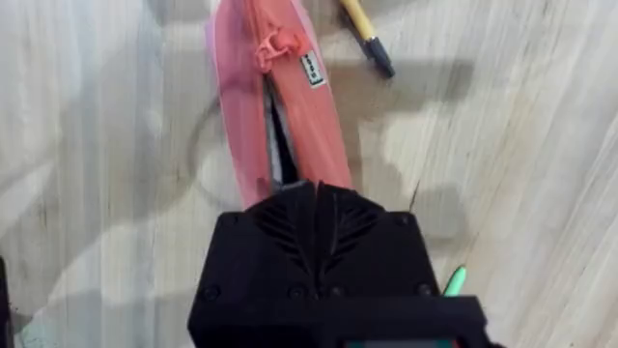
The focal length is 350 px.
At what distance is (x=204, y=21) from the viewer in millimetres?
277

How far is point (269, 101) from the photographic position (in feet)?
0.683

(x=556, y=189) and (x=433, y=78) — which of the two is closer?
(x=433, y=78)

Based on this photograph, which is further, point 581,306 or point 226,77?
point 581,306

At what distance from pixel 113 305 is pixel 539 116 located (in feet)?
1.439

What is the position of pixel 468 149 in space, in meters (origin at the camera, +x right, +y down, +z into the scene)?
(0.131, -0.017, 0.297)

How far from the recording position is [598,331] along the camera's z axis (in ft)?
1.133

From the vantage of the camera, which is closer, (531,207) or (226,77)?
(226,77)

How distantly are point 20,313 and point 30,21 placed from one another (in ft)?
0.978

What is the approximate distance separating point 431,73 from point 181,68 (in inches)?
7.95

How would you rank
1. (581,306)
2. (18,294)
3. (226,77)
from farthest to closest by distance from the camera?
(18,294), (581,306), (226,77)

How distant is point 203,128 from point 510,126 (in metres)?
0.257

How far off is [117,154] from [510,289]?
0.384m

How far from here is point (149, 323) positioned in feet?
1.213

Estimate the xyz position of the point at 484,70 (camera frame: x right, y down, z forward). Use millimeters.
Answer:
(134, -78, 278)

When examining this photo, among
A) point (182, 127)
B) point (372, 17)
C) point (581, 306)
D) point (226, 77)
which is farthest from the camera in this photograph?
point (581, 306)

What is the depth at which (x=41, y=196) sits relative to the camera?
13.02 inches

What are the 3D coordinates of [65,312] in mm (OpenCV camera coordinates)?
(-261, 151, 371)

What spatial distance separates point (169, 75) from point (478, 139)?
261mm

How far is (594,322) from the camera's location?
1.125 ft

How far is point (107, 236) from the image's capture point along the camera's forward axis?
0.340 m

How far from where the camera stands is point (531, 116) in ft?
0.941

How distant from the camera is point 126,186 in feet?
1.061
